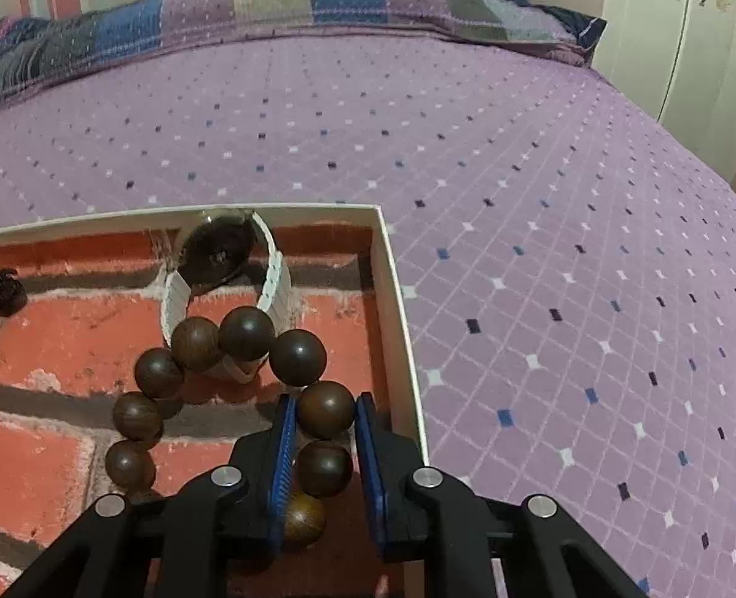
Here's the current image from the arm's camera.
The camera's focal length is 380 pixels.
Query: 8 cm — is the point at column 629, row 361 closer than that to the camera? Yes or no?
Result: No.
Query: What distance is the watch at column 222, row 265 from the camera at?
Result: 16.7 cm.
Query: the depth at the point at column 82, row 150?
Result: 29.2 cm.
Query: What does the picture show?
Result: A gripper reaches for a brown beaded bracelet beside a white-strapped watch in a brick-patterned tray on a purple bedspread.
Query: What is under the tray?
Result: A purple patterned bedspread
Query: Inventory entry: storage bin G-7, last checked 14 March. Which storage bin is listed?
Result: The storage bin listed is G-7.
